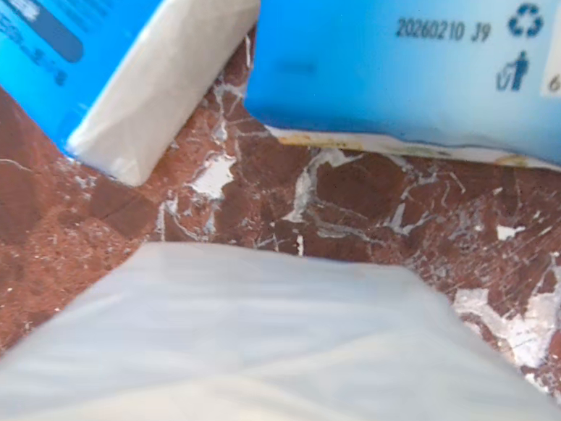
Prompt: How far do you reckon the surface at <3, 276> is from the surface at <363, 43>? (Unit: centimeters)
Response: 19.6

Prompt: Along the viewing direction, how far away is the surface at <216, 172>? (Unit: centimeters)
Response: 21.5

Prompt: So which is further, the surface at <204, 20> or the surface at <494, 213>?
Response: surface at <494, 213>

Prompt: Estimate how far from the lens the surface at <3, 276> is. (Unit: centimeters)
Response: 22.9

Prompt: Depth to the surface at <9, 280>, please. (Unit: centimeters)
Response: 22.8

Prompt: In this photo, does the surface at <355, 212> lie less than 32cm from the point the shot was taken from? True or false?
Response: True

